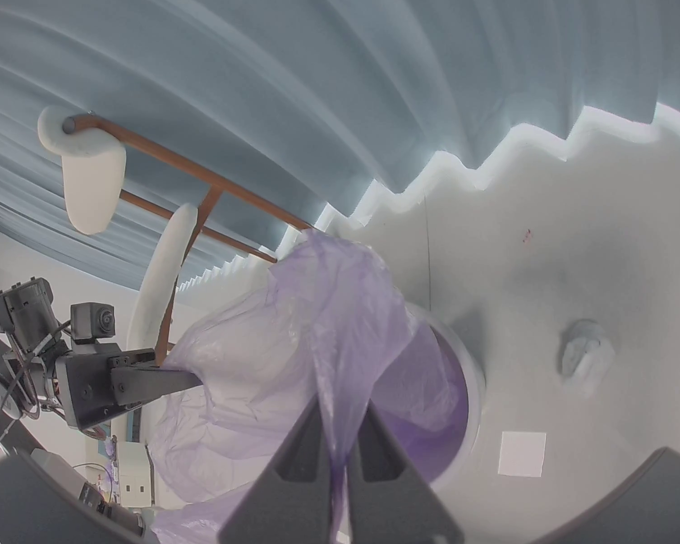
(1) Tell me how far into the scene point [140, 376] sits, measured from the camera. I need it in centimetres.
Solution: 12.5cm
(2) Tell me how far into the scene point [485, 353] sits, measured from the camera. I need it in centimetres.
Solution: 36.4cm
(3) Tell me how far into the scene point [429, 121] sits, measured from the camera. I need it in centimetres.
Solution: 44.3cm
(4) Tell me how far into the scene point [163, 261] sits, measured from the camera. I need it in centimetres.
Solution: 34.3cm
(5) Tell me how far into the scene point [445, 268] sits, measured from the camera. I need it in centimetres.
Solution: 47.4cm
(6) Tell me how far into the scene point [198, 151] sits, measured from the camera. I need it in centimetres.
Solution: 51.1cm
